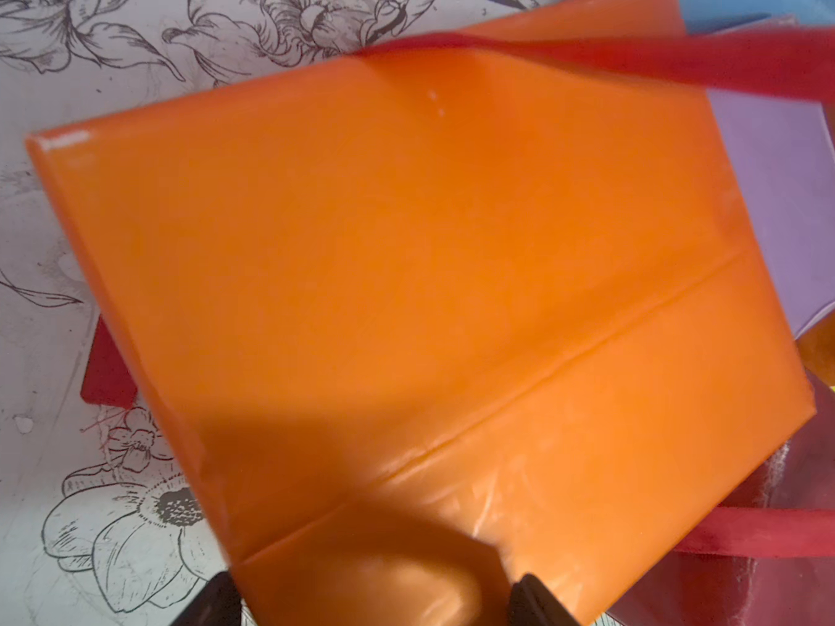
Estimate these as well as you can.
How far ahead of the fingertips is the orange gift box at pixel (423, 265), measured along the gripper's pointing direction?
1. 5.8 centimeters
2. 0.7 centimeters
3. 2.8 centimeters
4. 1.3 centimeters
3
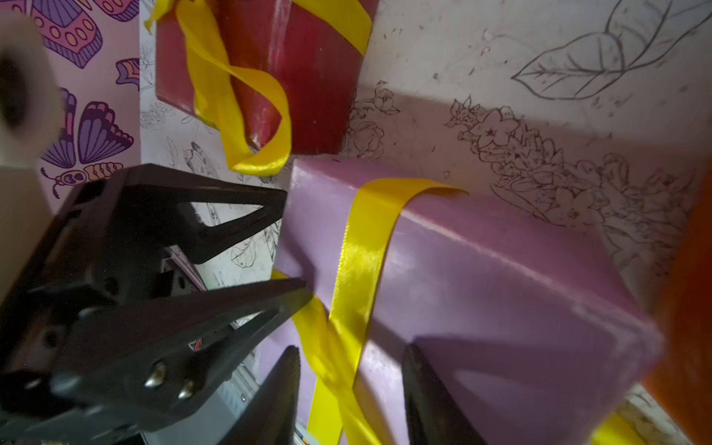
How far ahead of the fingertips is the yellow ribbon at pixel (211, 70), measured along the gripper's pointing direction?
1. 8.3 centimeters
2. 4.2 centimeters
1
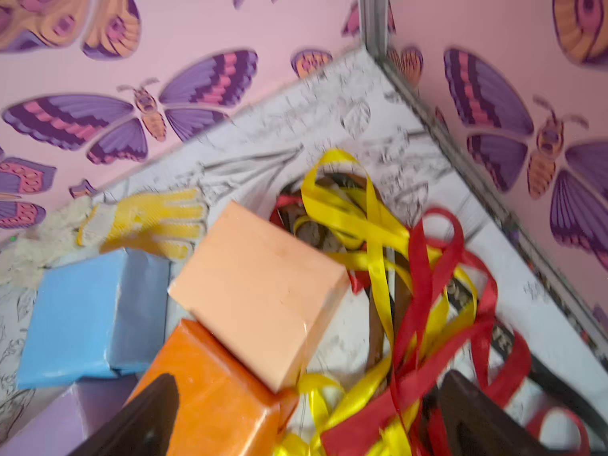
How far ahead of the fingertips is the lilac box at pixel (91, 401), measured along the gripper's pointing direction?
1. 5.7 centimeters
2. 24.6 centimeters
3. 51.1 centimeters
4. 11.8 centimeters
4
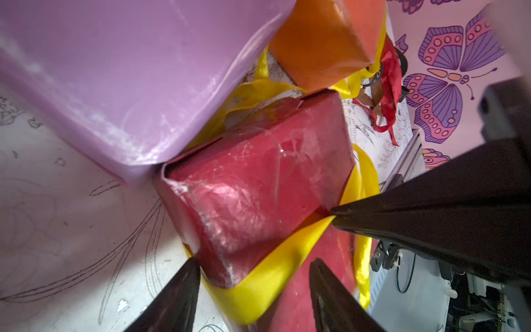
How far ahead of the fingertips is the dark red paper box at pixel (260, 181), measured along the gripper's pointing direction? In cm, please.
1.5 centimeters
